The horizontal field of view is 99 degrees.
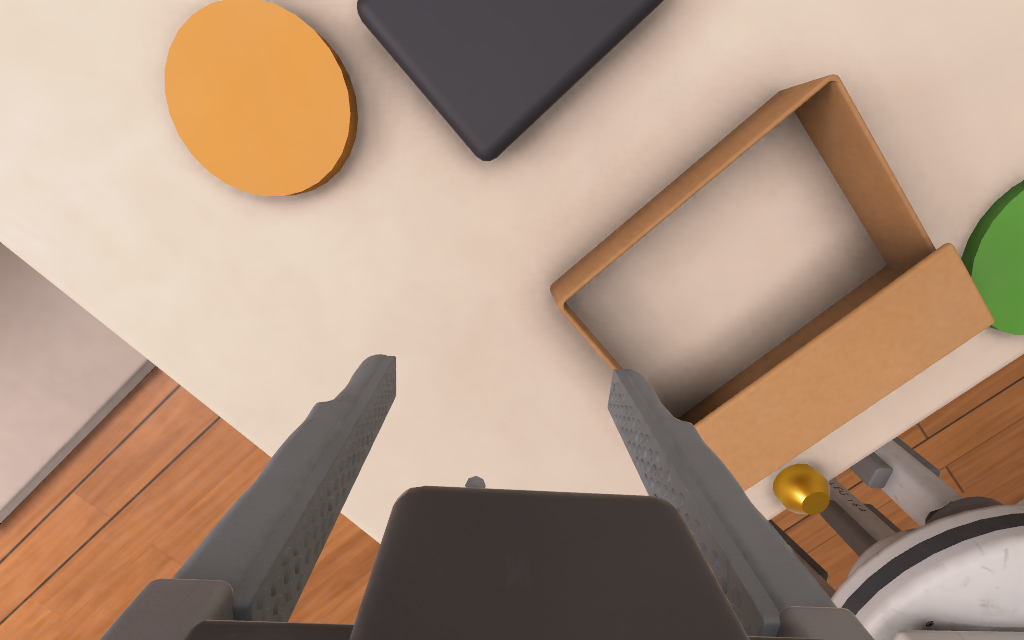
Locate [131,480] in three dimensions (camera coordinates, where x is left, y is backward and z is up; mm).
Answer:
(1088, -1258, -459)

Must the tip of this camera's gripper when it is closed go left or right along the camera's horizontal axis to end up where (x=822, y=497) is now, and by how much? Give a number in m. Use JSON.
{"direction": "right", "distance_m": 0.226}

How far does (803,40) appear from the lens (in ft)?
0.811

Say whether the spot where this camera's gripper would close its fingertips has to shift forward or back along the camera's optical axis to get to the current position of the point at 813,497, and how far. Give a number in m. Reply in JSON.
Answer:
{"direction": "forward", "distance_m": 0.149}

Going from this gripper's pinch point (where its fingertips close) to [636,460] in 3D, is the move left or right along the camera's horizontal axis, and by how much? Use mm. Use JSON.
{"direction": "right", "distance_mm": 41}

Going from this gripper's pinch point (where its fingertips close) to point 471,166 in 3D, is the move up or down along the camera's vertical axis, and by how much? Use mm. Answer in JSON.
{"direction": "up", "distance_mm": 115}

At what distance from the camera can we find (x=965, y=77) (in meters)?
0.256

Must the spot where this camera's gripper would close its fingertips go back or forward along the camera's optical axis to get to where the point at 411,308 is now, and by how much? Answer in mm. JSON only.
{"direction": "forward", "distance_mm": 119}

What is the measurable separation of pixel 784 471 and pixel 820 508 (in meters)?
0.032

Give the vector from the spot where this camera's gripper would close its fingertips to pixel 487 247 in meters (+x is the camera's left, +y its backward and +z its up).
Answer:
(0.013, -0.109, 0.069)

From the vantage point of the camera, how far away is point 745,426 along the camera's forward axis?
260 mm

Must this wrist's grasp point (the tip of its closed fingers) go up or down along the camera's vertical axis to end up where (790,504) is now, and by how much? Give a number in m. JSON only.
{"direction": "down", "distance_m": 0.113}

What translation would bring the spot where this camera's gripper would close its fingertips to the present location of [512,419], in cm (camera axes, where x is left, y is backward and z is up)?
(-0.3, -14.6, -4.7)

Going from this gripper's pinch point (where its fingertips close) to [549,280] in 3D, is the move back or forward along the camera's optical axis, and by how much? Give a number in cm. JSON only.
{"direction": "forward", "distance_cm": 11.7}

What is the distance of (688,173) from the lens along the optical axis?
0.844 feet

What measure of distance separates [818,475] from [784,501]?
0.031m

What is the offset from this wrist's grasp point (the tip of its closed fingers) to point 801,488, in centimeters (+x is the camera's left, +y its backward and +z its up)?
(-21.2, -15.2, -9.8)

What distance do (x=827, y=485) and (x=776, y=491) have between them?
0.110 ft

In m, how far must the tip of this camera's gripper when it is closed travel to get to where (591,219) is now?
0.146

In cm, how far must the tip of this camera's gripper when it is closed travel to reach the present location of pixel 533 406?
15.0
